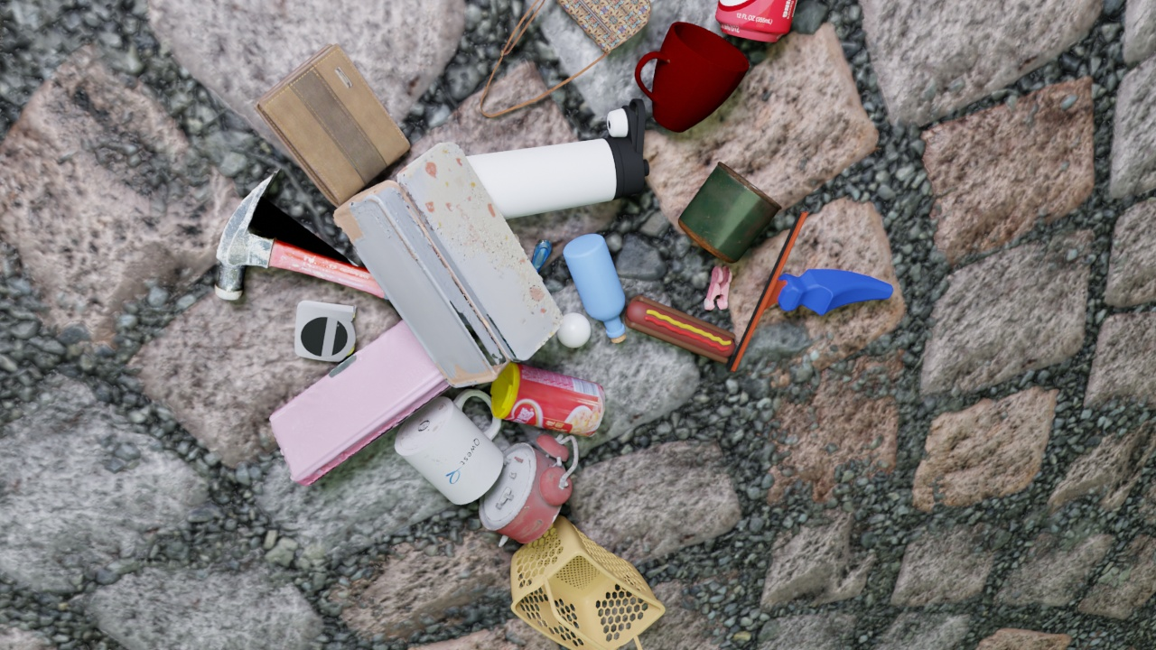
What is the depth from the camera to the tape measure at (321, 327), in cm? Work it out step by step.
Opposite edges: (325, 302), (325, 361)
Physical size across the view ~ 6.3 cm
Size in pixels = 361 - 302 = 59 px
Focal length ~ 830 px
Distance = focal length * physical size / size in pixels = 830 * 6.3 / 59 = 88.6 cm
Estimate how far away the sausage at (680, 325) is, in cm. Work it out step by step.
Opposite edges: (626, 307), (733, 351)
Physical size across the view ~ 13.8 cm
Size in pixels = sqrt((733 - 626)**2 + (351 - 307)**2) = 116 px
Distance = focal length * physical size / size in pixels = 830 * 13.8 / 116 = 98.7 cm
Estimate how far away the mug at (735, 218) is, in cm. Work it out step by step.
Opposite edges: (750, 182), (701, 247)
Physical size across the view ~ 8.9 cm
Size in pixels = sqrt((750 - 701)**2 + (247 - 182)**2) = 81 px
Distance = focal length * physical size / size in pixels = 830 * 8.9 / 81 = 91.2 cm
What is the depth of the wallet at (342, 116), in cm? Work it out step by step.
Opposite edges: (293, 72), (376, 178)
Physical size across the view ~ 12.6 cm
Size in pixels = sqrt((376 - 293)**2 + (178 - 72)**2) = 135 px
Distance = focal length * physical size / size in pixels = 830 * 12.6 / 135 = 77.5 cm
